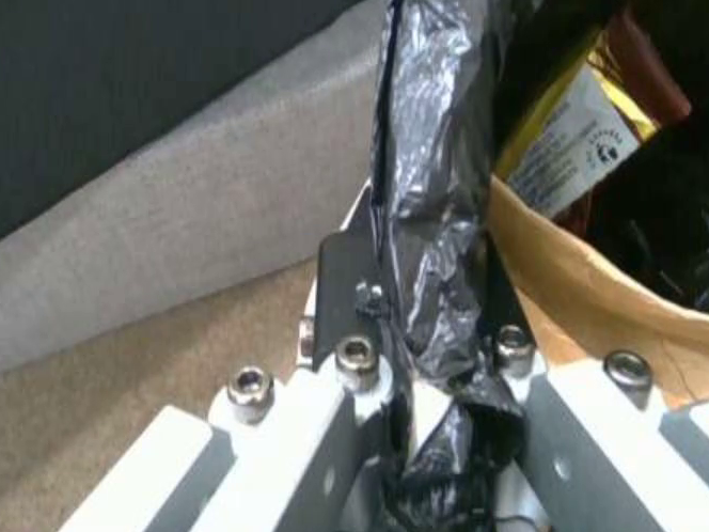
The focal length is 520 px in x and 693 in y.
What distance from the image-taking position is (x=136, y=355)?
0.48 m

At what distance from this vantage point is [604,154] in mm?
190

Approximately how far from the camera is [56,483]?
43.4 cm

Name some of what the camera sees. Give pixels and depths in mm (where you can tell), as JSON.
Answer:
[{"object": "carpet floor", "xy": [85, 418], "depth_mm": 457}, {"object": "brown paper", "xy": [650, 313]}, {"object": "white label", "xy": [569, 142], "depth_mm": 197}]

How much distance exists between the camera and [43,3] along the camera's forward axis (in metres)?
0.24

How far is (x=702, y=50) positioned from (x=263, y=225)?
0.31m

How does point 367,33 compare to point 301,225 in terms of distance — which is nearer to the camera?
point 367,33

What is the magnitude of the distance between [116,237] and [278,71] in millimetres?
152

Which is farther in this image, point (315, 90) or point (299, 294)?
point (299, 294)

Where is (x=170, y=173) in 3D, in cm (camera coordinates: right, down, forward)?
(-12.7, -4.8, 35.2)

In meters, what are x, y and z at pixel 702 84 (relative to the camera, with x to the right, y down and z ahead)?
(0.140, -0.055, 0.211)

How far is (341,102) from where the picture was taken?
36.5 centimetres

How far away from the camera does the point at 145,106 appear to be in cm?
31.3

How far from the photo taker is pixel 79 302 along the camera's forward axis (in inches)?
16.38

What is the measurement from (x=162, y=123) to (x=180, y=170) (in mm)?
31

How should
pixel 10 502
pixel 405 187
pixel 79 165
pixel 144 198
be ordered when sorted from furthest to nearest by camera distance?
pixel 10 502
pixel 144 198
pixel 79 165
pixel 405 187

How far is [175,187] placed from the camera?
36.1 cm

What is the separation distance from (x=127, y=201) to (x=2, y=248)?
8.7cm
